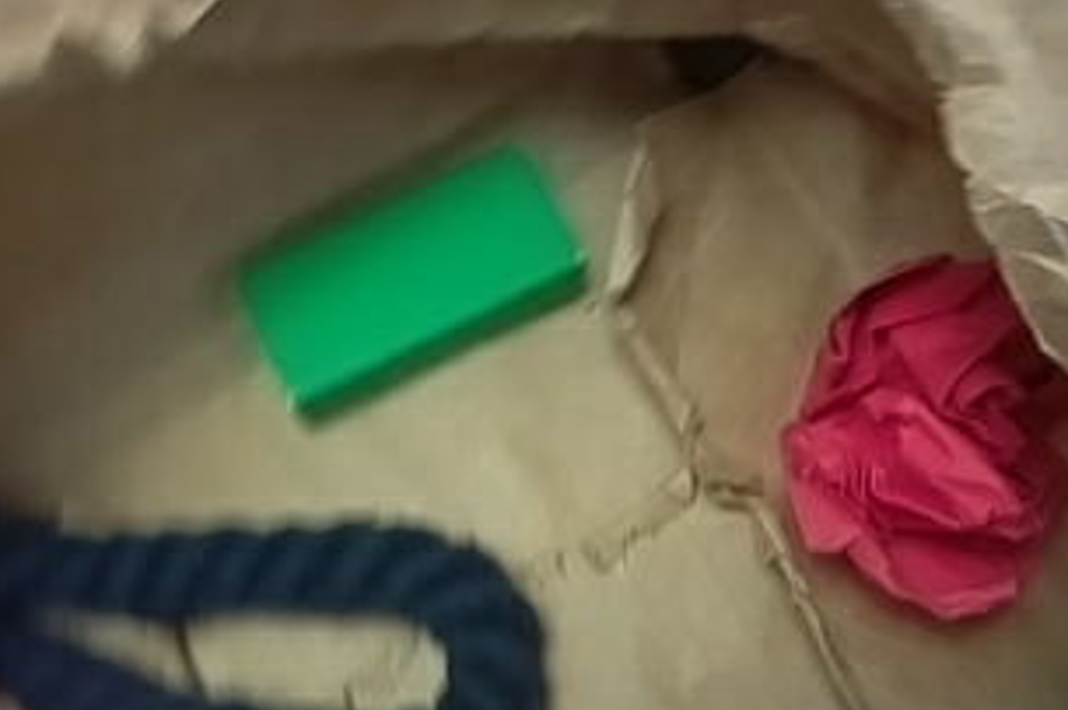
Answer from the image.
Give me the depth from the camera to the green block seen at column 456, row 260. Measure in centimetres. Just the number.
22
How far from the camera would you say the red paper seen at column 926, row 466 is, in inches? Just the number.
7
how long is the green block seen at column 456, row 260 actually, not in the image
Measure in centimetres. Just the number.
6
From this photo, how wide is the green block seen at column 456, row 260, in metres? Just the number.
0.03
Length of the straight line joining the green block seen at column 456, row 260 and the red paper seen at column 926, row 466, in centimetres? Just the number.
9
